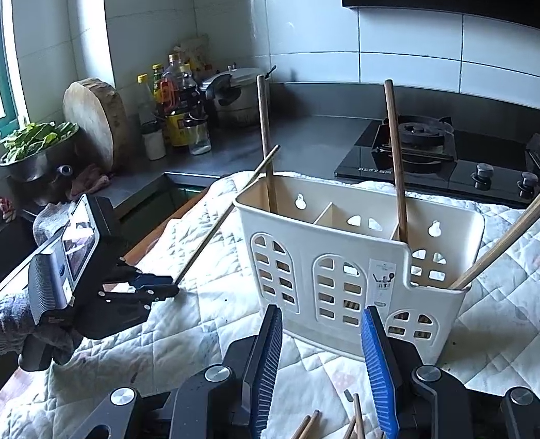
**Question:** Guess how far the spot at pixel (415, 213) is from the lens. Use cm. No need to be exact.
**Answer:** 24 cm

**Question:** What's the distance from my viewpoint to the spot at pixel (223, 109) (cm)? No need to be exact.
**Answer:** 98 cm

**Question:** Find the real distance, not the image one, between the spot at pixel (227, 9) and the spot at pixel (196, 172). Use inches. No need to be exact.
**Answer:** 28 in

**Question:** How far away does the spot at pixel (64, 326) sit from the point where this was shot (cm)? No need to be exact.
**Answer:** 24 cm

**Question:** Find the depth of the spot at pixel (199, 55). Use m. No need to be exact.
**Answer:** 1.11 m

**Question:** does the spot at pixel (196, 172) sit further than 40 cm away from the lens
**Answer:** yep

